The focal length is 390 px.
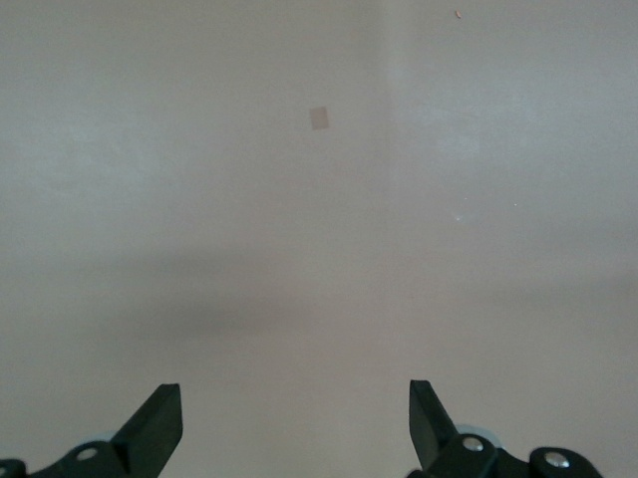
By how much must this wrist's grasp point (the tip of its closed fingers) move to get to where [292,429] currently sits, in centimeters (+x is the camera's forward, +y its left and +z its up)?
(45.4, 3.7, -23.8)

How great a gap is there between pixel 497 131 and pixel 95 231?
604 millimetres

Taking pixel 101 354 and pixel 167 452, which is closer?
pixel 167 452

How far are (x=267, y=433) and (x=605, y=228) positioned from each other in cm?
60.2

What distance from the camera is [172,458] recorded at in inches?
24.82

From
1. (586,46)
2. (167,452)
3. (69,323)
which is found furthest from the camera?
(69,323)

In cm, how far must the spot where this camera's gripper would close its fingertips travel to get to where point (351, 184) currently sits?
42.1

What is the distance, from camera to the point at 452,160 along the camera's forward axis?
54.7 centimetres

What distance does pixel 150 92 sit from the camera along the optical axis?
54.1 centimetres

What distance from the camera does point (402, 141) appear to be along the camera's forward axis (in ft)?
1.786

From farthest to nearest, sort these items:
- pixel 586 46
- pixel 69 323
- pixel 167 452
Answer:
pixel 69 323, pixel 586 46, pixel 167 452

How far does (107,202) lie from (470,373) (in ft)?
1.995

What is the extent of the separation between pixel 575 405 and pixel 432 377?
0.232m

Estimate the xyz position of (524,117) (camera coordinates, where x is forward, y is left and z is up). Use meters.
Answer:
(0.535, -0.283, 0.177)

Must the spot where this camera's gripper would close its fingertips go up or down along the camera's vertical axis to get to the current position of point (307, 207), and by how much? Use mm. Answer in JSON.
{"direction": "up", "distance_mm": 114}

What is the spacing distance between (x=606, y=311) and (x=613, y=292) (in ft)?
0.100

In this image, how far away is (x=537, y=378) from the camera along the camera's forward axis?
23.46 inches

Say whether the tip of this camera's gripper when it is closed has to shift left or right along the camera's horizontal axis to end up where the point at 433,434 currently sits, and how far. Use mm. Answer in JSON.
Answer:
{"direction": "right", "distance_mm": 44}

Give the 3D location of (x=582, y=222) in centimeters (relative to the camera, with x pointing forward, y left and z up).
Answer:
(55.6, -37.9, 3.0)

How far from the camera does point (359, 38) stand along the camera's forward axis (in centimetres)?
52.4

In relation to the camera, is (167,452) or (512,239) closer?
(167,452)

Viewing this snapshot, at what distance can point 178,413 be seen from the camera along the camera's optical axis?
15.1cm

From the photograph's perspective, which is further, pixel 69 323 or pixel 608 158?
pixel 69 323

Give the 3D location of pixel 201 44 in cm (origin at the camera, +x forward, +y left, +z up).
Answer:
(53.0, 16.6, 27.5)

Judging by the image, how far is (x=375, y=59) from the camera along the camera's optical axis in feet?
1.732

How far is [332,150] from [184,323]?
1.127ft

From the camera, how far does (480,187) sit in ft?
1.811
